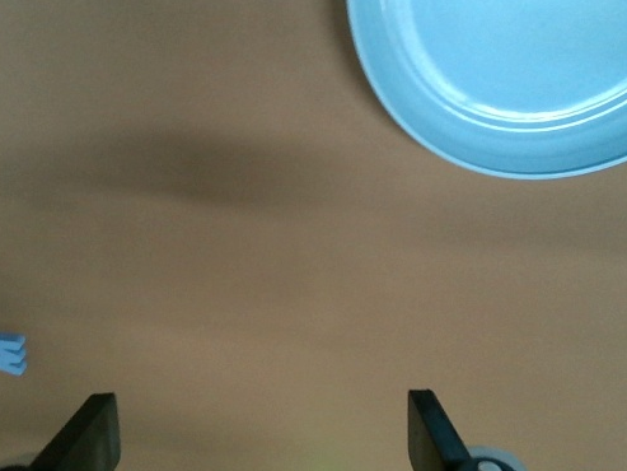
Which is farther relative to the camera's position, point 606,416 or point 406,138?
point 606,416

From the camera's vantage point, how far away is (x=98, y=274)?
332 mm

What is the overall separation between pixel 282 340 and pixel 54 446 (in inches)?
9.78

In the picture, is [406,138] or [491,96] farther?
[406,138]

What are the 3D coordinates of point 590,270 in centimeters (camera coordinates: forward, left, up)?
(31.6, -17.5, -2.2)

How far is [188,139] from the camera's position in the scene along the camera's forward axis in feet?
0.904

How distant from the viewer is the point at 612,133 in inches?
9.88

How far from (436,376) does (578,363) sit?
0.327 ft

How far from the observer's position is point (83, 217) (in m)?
0.307

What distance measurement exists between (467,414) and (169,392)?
0.784 ft

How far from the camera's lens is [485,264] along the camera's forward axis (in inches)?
12.44

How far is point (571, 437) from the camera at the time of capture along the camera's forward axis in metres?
0.409

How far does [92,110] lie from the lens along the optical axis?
0.267 metres

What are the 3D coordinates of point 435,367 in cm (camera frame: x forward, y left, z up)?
(36.9, -9.0, -9.7)

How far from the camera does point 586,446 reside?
414mm

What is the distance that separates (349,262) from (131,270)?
146 millimetres

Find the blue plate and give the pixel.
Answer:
(548, 40)

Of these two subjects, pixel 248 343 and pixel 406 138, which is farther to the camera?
pixel 248 343
